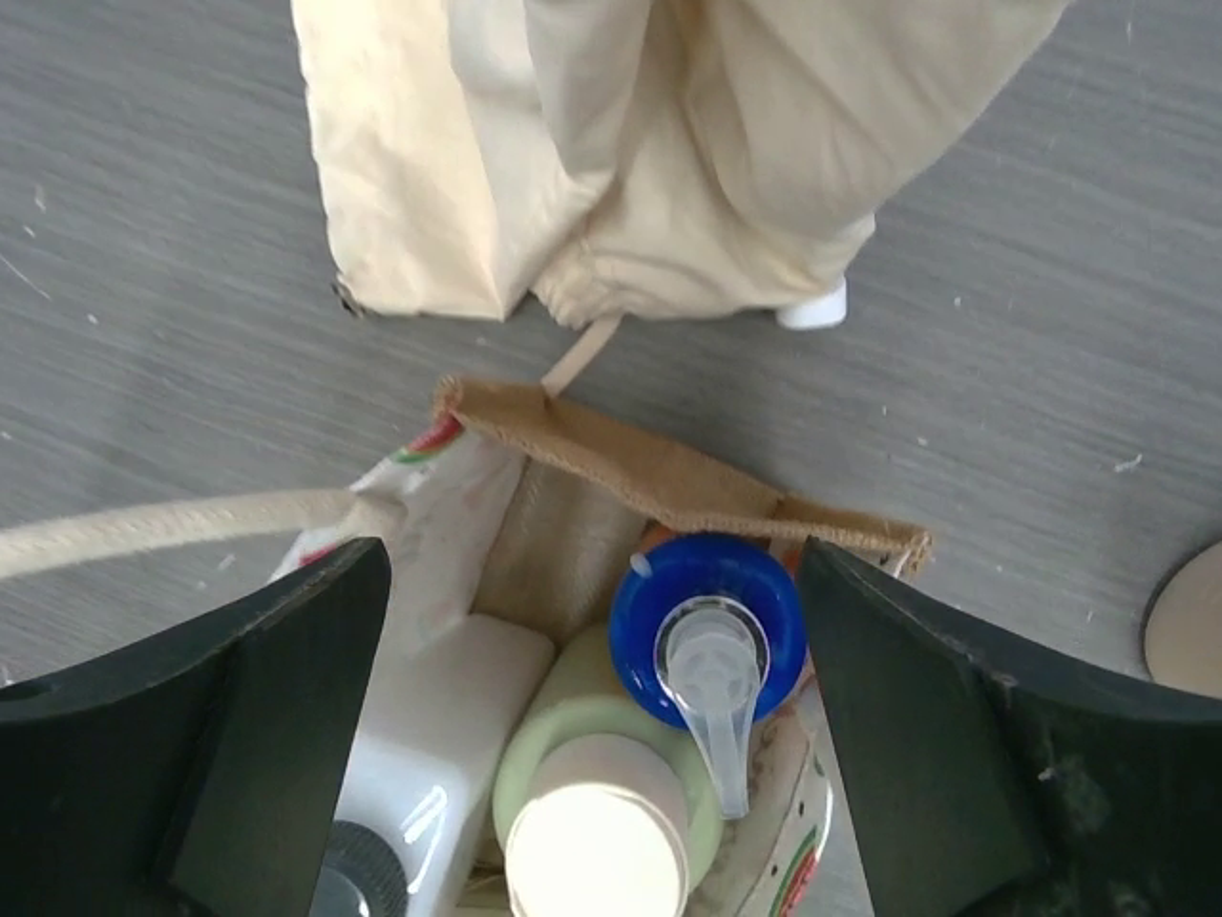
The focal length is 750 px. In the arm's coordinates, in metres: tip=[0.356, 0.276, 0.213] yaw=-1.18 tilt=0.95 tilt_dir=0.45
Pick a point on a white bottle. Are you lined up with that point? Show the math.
White bottle: at (443, 707)
Where the gripper would land if it went straight down: (634, 537)
Gap right in the picture ≈ -0.050 m
Gap up in the picture ≈ -0.049 m
Picture right, in the arm's axes = (cos(yaw), sin(yaw)) = (cos(-1.18), sin(-1.18)) = (0.381, -0.925)
Picture up, in the arm's axes = (-sin(yaw), cos(yaw)) = (0.925, 0.381)
Move = gap right × picture right + gap up × picture up = -0.050 × (0.381, -0.925) + (-0.049) × (0.925, 0.381) = (-0.064, 0.028) m
Target = tip + move = (0.356, 0.276) + (-0.064, 0.028) = (0.292, 0.304) m
Distance to move = √((-0.064)² + 0.028²) = 0.070 m
Lined up (within 0.02 m)? 0.070 ≥ 0.02, so no
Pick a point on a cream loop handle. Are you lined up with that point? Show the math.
Cream loop handle: at (62, 543)
Where the gripper would land if it went straight down: (634, 537)
Gap right in the picture ≈ -0.107 m
Gap up in the picture ≈ 0.002 m
Picture right, in the arm's axes = (cos(yaw), sin(yaw)) = (cos(-1.18), sin(-1.18)) = (0.381, -0.925)
Picture up, in the arm's axes = (-sin(yaw), cos(yaw)) = (0.925, 0.381)
Move = gap right × picture right + gap up × picture up = -0.107 × (0.381, -0.925) + 0.002 × (0.925, 0.381) = (-0.039, 0.100) m
Target = tip + move = (0.356, 0.276) + (-0.039, 0.100) = (0.317, 0.376) m
Distance to move = √((-0.039)² + 0.100²) = 0.107 m
Lined up (within 0.02 m)? 0.107 ≥ 0.02, so no
